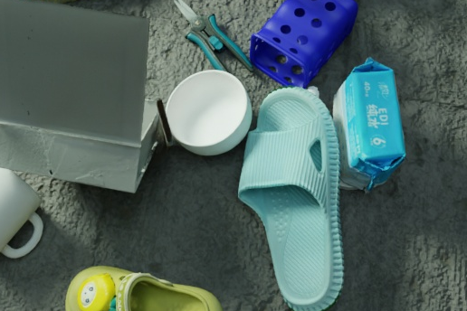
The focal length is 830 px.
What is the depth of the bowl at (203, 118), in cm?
101.6
